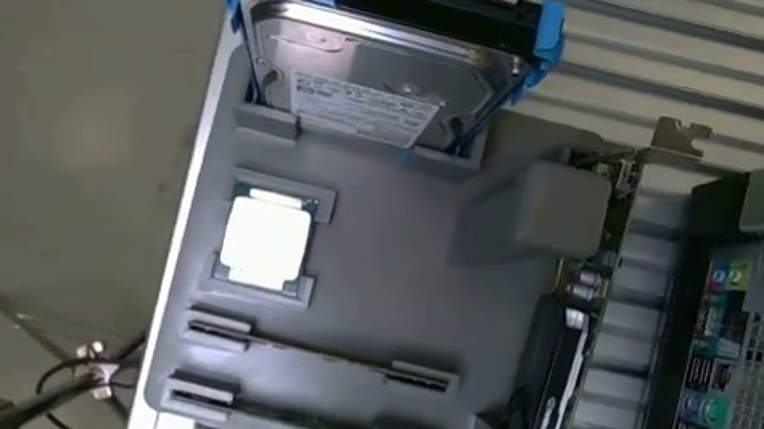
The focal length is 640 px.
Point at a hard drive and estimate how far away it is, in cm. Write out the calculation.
Location: (375, 53)
Endpoints: (235, 9), (524, 91)
Apparent span = √((524 - 235)² + (91 - 9)²) = 300 px
Real span ≈ 10.7 cm
Distance from the camera = focal length · real span / apparent span = 640 · 10.7 / 300 = 22.8 cm
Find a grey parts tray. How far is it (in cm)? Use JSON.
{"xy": [361, 347], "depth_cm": 34.5}
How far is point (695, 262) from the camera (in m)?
0.34
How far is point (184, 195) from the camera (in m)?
0.35
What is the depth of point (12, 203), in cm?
121.2
